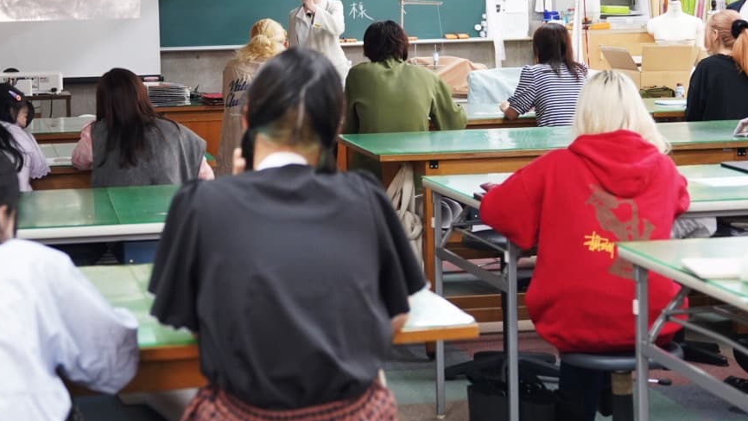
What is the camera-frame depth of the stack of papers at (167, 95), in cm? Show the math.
Opposite edges: (147, 94), (190, 94)
Physical size across the view ≈ 30.2 cm
Size in pixels = 190 - 147 = 43 px
Focal length ≈ 1170 px
Distance from the camera = focal length × physical size / size in pixels = 1170 × 30.2 / 43 = 821.7 cm
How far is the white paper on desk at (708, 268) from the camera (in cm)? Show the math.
Opposite edges: (682, 266), (741, 265)
Physical size across the view ≈ 12.8 cm
Size in pixels = √((741 - 682)² + (266 - 265)²) = 59 px
Distance from the camera = focal length × physical size / size in pixels = 1170 × 12.8 / 59 = 253.8 cm
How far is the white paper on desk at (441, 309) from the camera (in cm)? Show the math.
Opposite edges: (403, 327), (475, 322)
Physical size across the view ≈ 14.4 cm
Size in pixels = √((475 - 403)² + (327 - 322)²) = 72 px
Distance from the camera = focal length × physical size / size in pixels = 1170 × 14.4 / 72 = 234.0 cm
